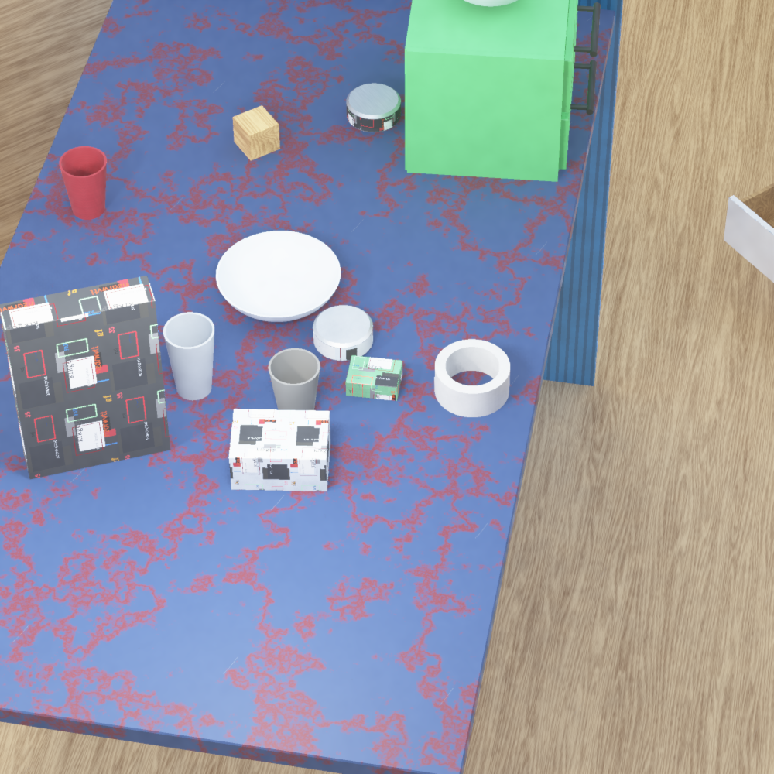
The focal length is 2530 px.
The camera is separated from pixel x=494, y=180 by 3.85 metres.
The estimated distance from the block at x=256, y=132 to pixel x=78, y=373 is 0.68 metres.
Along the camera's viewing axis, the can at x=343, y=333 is 3.58 metres out.
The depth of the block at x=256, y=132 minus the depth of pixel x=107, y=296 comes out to 0.58 metres.
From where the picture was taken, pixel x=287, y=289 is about 3.69 metres away.
